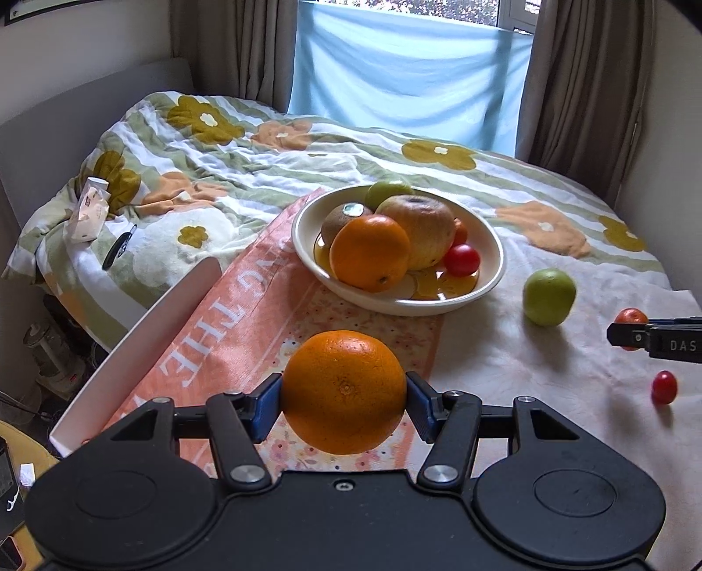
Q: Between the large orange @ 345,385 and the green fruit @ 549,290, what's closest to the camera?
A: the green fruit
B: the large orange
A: B
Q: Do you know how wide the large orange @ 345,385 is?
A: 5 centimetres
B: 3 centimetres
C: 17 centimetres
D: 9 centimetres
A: A
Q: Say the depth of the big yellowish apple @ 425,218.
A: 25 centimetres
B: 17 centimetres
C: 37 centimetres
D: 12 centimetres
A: A
